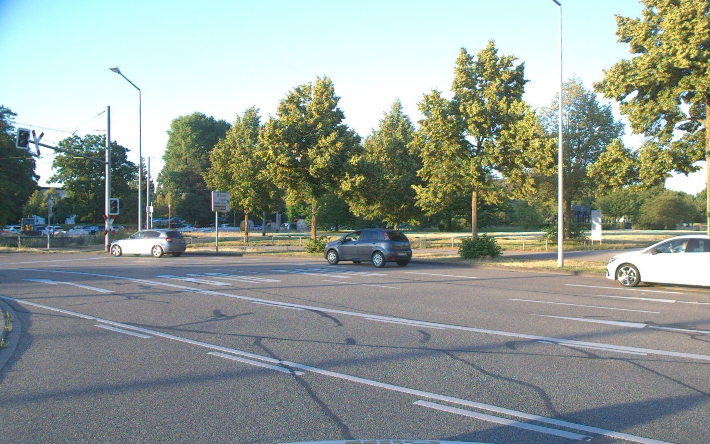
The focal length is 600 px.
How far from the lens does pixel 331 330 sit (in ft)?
29.1

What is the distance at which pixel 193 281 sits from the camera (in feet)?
54.9

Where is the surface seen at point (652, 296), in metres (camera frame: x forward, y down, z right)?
(13.83, 1.73, 6.75)

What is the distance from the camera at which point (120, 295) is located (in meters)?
13.0

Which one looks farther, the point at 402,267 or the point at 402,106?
the point at 402,106

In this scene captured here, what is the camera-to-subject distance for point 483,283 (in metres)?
16.9

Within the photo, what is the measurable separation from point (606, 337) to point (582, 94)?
86.9ft

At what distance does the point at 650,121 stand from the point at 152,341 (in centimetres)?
1881

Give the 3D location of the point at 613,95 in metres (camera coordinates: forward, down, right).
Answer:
(21.18, -4.15, 8.97)

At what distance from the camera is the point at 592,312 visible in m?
11.2

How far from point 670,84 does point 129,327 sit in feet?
61.1

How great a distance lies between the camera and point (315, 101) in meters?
32.5

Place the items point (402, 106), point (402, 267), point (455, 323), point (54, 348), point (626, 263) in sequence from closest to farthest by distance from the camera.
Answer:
point (54, 348), point (455, 323), point (626, 263), point (402, 267), point (402, 106)

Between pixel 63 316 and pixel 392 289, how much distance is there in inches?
296

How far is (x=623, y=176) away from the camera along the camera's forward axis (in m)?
20.9

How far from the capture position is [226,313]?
1029 cm

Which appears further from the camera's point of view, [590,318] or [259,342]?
[590,318]

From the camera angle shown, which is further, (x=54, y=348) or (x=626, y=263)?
(x=626, y=263)

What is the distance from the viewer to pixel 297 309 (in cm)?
1102

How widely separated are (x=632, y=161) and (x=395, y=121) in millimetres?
21321

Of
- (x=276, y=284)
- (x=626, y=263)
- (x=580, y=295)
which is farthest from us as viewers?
(x=626, y=263)

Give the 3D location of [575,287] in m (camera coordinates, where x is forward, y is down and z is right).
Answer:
(15.82, 1.75, 5.70)

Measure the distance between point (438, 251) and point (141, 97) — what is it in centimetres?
2034
